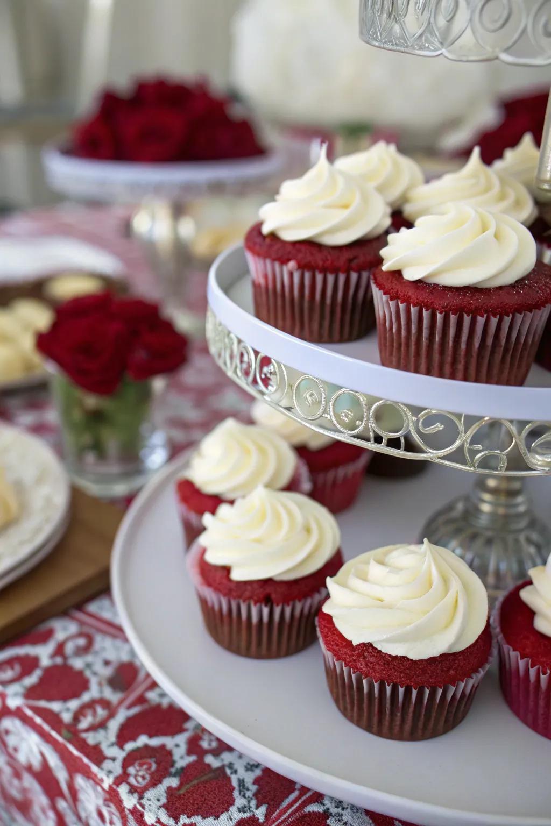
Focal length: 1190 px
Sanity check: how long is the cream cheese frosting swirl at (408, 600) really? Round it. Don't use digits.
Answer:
Seven centimetres.
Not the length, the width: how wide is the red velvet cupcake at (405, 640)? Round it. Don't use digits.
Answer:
Seven centimetres.
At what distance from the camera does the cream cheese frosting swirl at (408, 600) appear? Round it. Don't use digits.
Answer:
Forty-nine centimetres.
